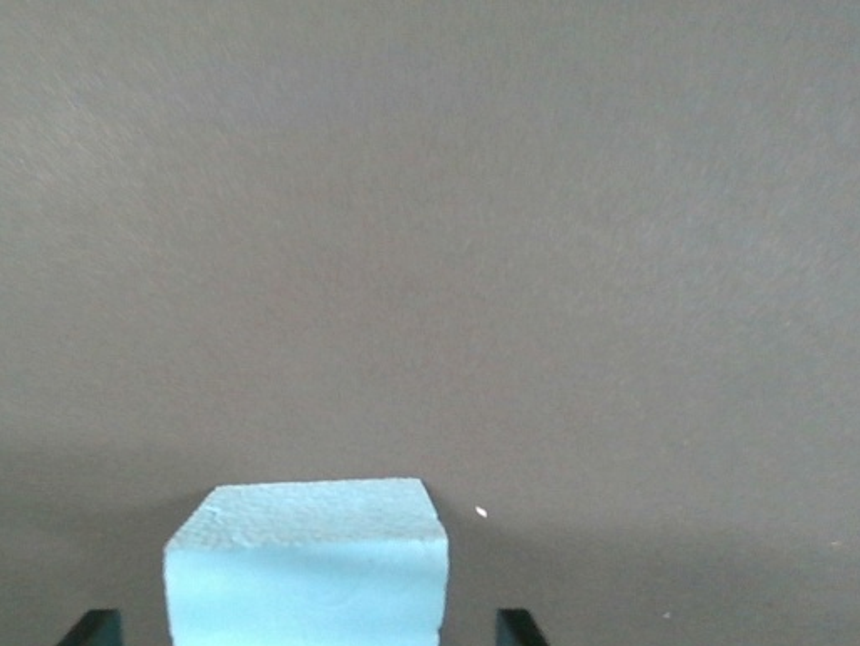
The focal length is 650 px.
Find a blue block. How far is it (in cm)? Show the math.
Position in the image: (307, 586)
Endpoints: (174, 644), (436, 640)
Size in pixels = √((436 − 174)² + (644 − 640)²) = 262 px
Actual size ≈ 5.9 cm
Distance from the camera = focal length × actual size ÷ size in pixels = 650 × 5.9 ÷ 262 = 14.6 cm
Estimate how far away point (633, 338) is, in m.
0.188
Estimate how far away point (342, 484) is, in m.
0.189
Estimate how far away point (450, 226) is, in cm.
18.5
